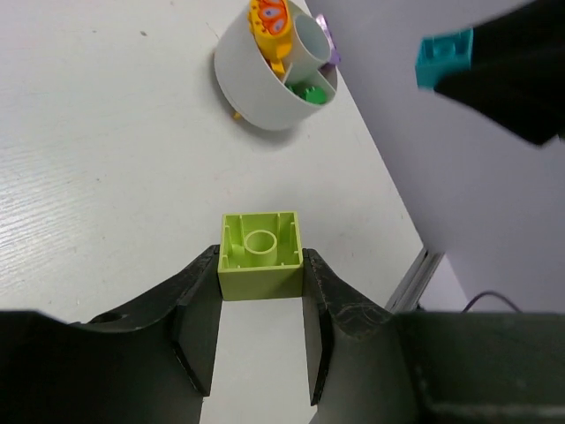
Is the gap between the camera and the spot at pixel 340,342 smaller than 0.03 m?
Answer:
Nope.
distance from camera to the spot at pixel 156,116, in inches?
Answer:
14.6 in.
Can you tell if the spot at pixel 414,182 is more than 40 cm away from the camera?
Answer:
Yep.
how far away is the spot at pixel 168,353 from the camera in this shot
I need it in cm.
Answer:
7.3 cm.
